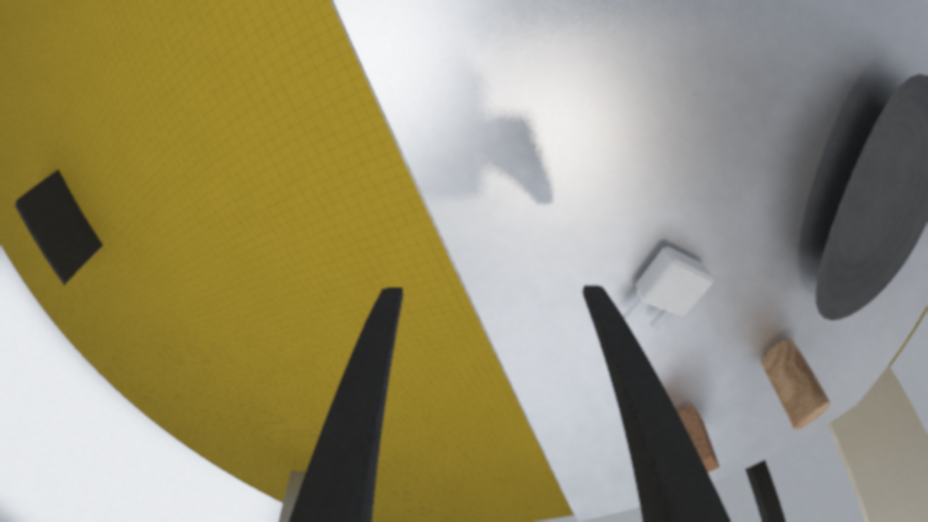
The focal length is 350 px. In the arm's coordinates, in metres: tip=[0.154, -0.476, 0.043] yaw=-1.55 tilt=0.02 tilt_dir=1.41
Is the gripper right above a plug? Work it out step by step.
Plug: pixel (670, 286)
Where the gripper would land: (489, 221)
Offset right in the image ~ 0.094 m
Offset up in the image ~ -0.025 m
Image right, in the arm's axes = (cos(yaw), sin(yaw)) = (cos(-1.55), sin(-1.55)) = (0.021, -1.000)
Image up, in the arm's axes = (-sin(yaw), cos(yaw)) = (1.000, 0.021)
Move = offset right * image right + offset up * image up = 0.094 * (0.021, -1.000) + (-0.025) * (1.000, 0.021) = (-0.023, -0.095) m
New position = tip + move = (0.154, -0.476) + (-0.023, -0.095) = (0.131, -0.571) m
Distance to move = sqrt((-0.023)**2 + (-0.095)**2) = 0.098 m
Lined up (within 0.02 m)? 0.098 >= 0.02, so no
